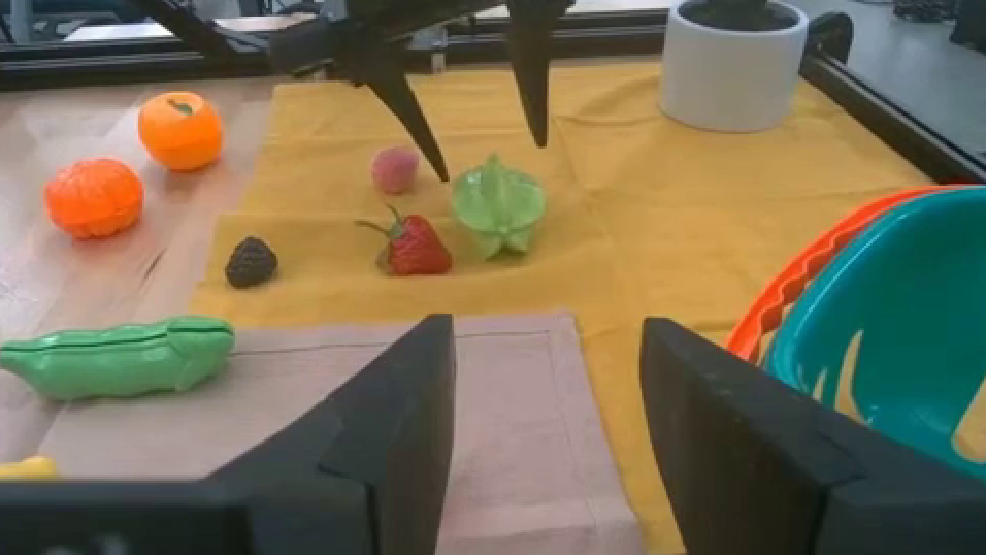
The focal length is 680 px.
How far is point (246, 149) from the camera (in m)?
0.49
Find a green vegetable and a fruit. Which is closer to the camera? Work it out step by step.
Green vegetable: at (128, 360), depth ≈ 28.2 cm
Fruit: at (413, 254), depth ≈ 35.3 cm
Compare the depths: 28.2 < 35.3
Closer to the camera: green vegetable
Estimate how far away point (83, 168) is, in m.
0.39
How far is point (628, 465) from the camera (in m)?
0.26
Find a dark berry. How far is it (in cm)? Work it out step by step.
Pixel: (252, 263)
Edges: (231, 285), (268, 248)
Size in the image = √((268 − 231)² + (285 − 248)²) = 52 px
True size ≈ 2.7 cm
Distance from the camera = focal length × true size ÷ size in the image = 680 × 2.7 ÷ 52 = 35.3 cm
